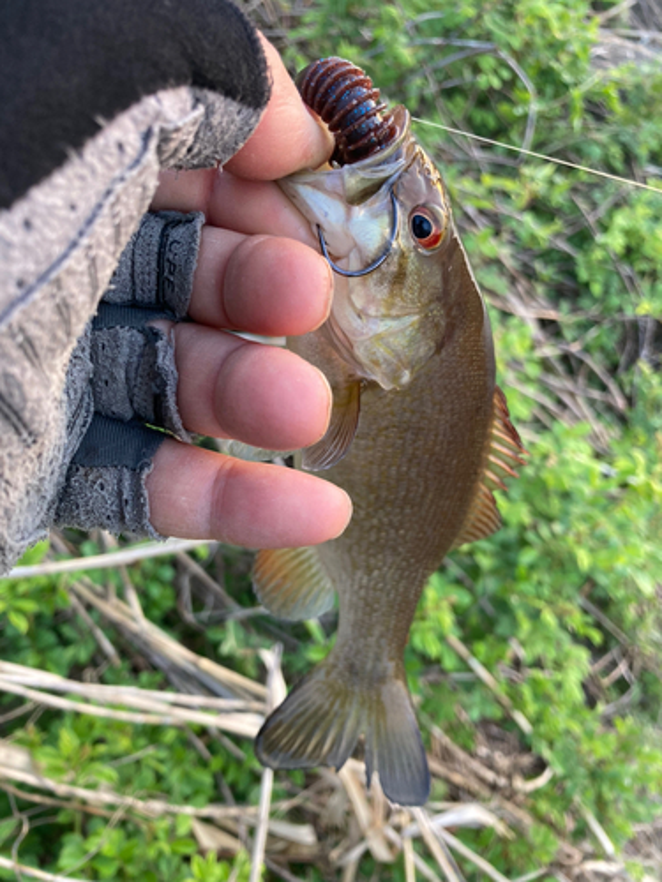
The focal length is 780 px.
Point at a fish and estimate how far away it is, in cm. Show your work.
Position in the image: (385, 452)
Endpoints: (369, 780), (406, 113)
Size in pixels = √((406 - 369)² + (780 - 113)²) = 668 px
Real size ≈ 13.1 cm
Distance = focal length · real size / size in pixels = 780 · 13.1 / 668 = 15.3 cm
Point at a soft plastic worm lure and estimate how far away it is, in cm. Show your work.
Position in the image: (346, 108)
Endpoints: (315, 62), (376, 150)
Size in pixels = √((376 - 315)² + (150 - 62)²) = 107 px
Real size ≈ 1.7 cm
Distance = focal length · real size / size in pixels = 780 · 1.7 / 107 = 12.4 cm
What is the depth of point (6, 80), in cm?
8.6
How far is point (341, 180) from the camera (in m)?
0.132
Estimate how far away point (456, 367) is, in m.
0.148
